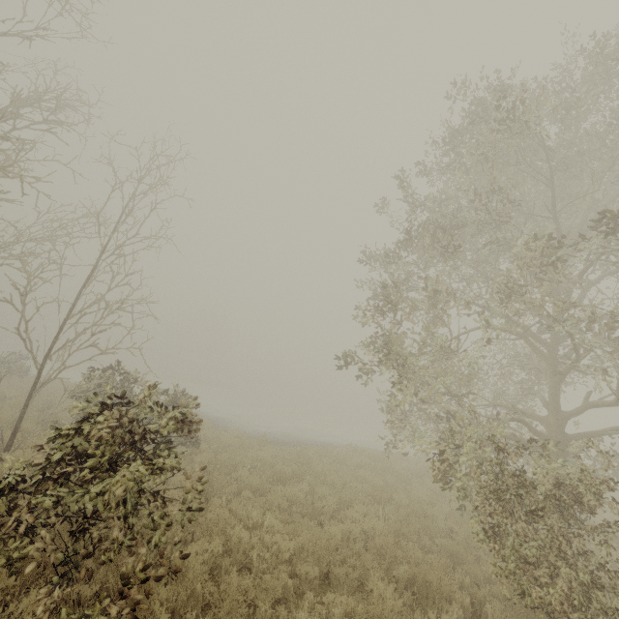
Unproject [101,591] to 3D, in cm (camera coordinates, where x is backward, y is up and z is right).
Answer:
(-443, -404, -299)

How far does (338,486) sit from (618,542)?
819cm

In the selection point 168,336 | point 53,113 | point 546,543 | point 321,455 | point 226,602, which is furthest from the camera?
point 168,336

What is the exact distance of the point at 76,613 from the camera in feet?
11.8

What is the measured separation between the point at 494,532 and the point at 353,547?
8.94ft

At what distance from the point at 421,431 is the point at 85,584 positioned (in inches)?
375

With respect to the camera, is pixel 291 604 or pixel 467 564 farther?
pixel 467 564

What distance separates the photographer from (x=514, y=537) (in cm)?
507

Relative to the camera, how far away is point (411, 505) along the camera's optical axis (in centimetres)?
887

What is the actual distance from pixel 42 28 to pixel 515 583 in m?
13.7

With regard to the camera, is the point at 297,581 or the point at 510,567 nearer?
the point at 510,567

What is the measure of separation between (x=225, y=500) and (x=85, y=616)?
13.4 feet

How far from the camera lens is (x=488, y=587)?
5711 millimetres

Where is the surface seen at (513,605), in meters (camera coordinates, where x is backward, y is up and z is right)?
(-5.45, -5.22, 3.58)

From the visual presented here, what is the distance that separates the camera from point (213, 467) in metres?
9.32

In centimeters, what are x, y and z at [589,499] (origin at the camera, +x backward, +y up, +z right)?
(-531, -326, 481)

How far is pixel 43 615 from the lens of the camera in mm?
3459

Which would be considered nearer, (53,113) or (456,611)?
(456,611)

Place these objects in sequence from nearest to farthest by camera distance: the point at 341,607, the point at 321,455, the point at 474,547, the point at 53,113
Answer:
the point at 341,607, the point at 474,547, the point at 53,113, the point at 321,455

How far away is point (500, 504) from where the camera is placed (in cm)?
552
